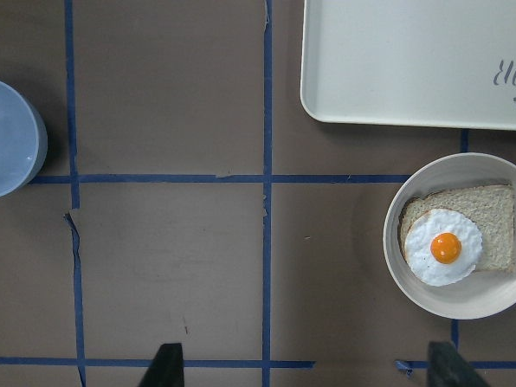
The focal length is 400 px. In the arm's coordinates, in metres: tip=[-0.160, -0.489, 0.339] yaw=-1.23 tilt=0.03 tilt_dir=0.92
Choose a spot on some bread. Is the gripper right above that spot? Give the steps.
Bread: at (488, 205)
Going straight down, the gripper lands at: (285, 232)
Offset right in the picture ≈ 0.242 m
Offset up in the picture ≈ 0.034 m
Picture right, in the arm's axes = (cos(yaw), sin(yaw)) = (cos(-1.23), sin(-1.23)) = (0.334, -0.942)
Picture up, in the arm's axes = (-sin(yaw), cos(yaw)) = (0.942, 0.334)
Move = offset right × picture right + offset up × picture up = 0.242 × (0.334, -0.942) + 0.034 × (0.942, 0.334) = (0.113, -0.217) m
New position = tip + move = (-0.160, -0.489) + (0.113, -0.217) = (-0.047, -0.706) m
Length of the move = √(0.113² + (-0.217)²) = 0.245 m
Lined up (within 0.02 m)? 0.245 ≥ 0.02, so no
